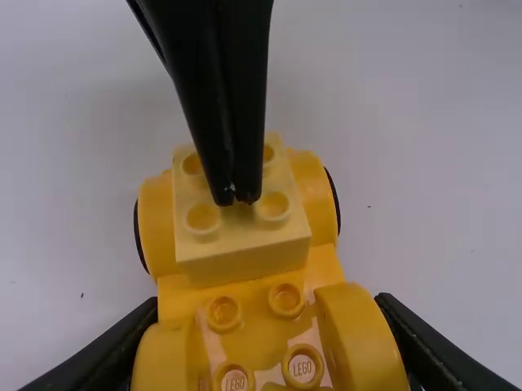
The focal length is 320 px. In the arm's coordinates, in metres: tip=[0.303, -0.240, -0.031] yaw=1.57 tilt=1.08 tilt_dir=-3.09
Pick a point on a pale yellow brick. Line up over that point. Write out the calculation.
Pale yellow brick: at (245, 259)
Where the gripper would land: (269, 314)
Offset right in the picture ≈ -0.004 m
Offset up in the picture ≈ 0.007 m
Picture right, in the arm's axes = (cos(yaw), sin(yaw)) = (cos(1.57), sin(1.57)) = (0.001, 1.000)
Picture up, in the arm's axes = (-sin(yaw), cos(yaw)) = (-1.000, 0.001)
Move = offset right · picture right + offset up · picture up = -0.004 · (0.001, 1.000) + 0.007 · (-1.000, 0.001) = (-0.007, -0.004) m
Goal = tip + move = (0.303, -0.240) + (-0.007, -0.004) = (0.296, -0.244) m
Length of the move = √((-0.007)² + (-0.004)²) = 0.008 m
Already lined up (within 0.02 m)? 0.008 < 0.02, so yes
